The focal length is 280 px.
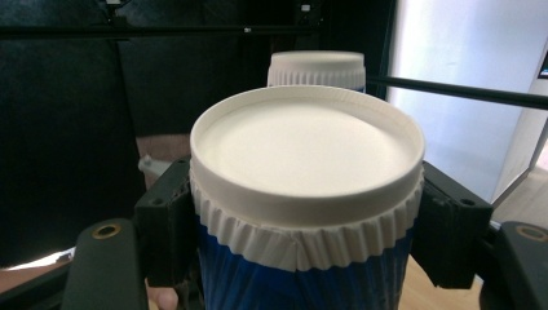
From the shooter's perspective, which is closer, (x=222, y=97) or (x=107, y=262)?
(x=107, y=262)

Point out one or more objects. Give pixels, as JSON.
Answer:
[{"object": "single blue cup", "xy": [308, 149]}]

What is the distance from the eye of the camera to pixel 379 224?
61 mm

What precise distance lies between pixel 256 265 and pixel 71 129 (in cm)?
126.7

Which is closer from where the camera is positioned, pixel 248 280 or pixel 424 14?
pixel 248 280

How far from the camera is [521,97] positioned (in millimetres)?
898

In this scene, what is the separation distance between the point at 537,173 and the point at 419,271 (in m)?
2.172

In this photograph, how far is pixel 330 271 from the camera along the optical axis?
0.060 metres

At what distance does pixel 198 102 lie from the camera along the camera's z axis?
4.344 feet

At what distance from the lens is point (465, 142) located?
5.059 ft

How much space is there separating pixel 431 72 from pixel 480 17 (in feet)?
1.048

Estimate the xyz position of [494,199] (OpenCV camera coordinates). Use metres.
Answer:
(1.242, 0.247, 1.559)

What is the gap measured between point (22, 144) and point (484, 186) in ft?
6.993

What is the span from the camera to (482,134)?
1.473 meters

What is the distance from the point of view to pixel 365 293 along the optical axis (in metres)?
0.065

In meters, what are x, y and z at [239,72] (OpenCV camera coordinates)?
(-0.162, -0.406, 1.379)

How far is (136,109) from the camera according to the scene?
1197 millimetres

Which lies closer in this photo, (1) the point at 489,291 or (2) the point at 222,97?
(1) the point at 489,291
